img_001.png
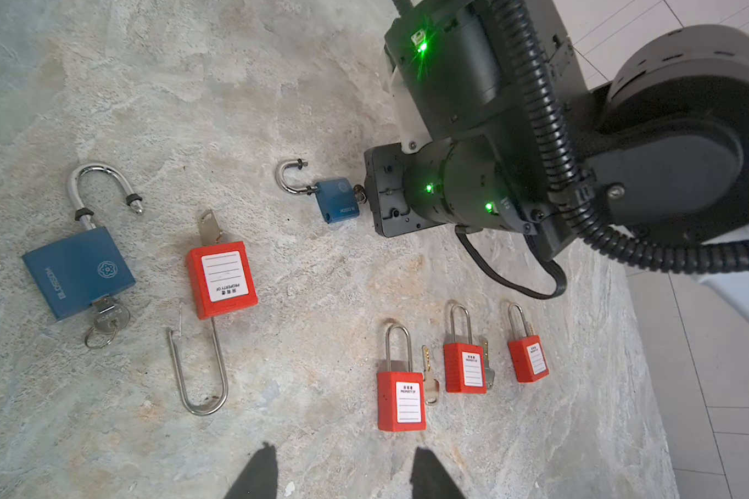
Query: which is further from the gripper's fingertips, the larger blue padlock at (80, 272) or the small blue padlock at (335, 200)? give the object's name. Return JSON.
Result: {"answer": "small blue padlock"}
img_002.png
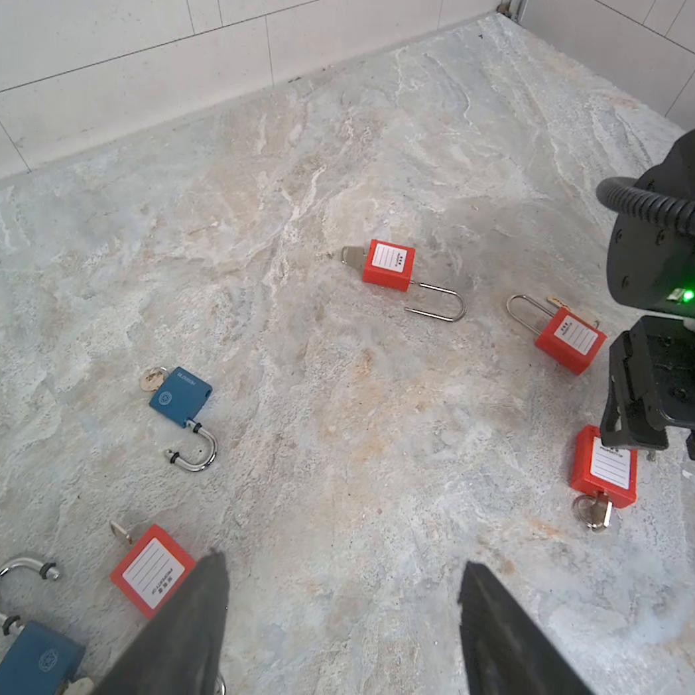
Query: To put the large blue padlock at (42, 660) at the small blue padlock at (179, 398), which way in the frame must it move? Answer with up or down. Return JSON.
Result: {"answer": "up"}
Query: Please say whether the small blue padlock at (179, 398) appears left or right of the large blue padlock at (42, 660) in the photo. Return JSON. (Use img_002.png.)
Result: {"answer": "right"}
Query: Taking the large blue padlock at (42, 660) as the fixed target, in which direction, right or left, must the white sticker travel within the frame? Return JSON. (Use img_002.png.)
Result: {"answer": "left"}
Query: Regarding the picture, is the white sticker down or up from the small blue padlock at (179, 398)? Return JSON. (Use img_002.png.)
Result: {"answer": "down"}
